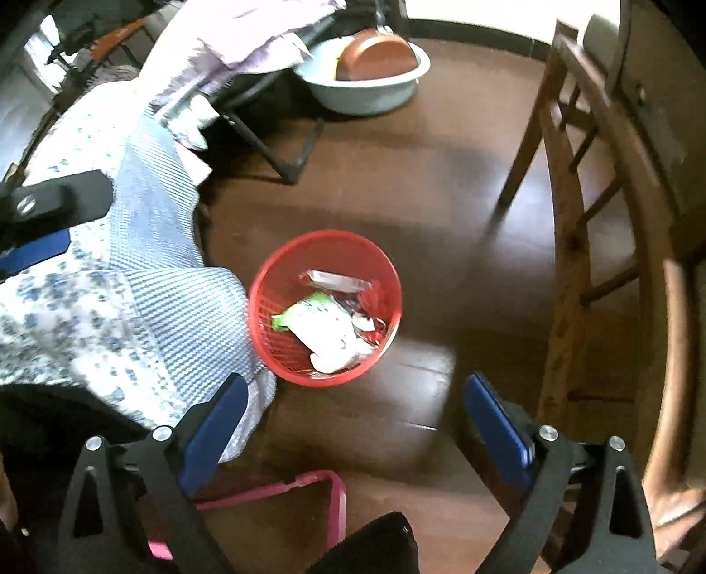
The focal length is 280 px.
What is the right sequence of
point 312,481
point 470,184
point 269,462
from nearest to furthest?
point 312,481
point 269,462
point 470,184

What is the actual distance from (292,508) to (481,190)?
2.587 ft

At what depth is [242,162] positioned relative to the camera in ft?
2.418

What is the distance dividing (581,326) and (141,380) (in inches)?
14.66

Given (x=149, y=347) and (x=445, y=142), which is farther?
(x=445, y=142)

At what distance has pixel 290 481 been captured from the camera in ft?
1.382

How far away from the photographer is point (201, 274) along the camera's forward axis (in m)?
0.330

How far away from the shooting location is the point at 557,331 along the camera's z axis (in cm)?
19.6

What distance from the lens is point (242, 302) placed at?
0.390 m

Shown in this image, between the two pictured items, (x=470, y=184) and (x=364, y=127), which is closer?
(x=470, y=184)

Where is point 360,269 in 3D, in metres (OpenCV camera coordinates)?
(0.011, -0.027, 0.422)

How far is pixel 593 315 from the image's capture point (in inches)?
6.18

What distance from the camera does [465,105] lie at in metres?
0.669

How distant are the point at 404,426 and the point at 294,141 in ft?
2.522

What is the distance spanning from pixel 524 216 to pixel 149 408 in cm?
70.9

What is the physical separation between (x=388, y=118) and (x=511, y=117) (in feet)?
1.256

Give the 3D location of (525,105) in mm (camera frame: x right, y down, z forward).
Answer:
(558, -604, 642)

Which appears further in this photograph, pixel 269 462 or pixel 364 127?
pixel 364 127

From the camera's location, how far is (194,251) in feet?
1.467

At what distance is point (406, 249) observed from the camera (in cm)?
54.9

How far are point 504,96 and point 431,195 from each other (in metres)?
0.554

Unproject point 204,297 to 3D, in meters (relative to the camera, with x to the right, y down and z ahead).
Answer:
(-0.185, 0.012, 0.314)

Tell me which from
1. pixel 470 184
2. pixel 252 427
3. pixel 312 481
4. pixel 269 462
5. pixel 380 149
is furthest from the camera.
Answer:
pixel 380 149
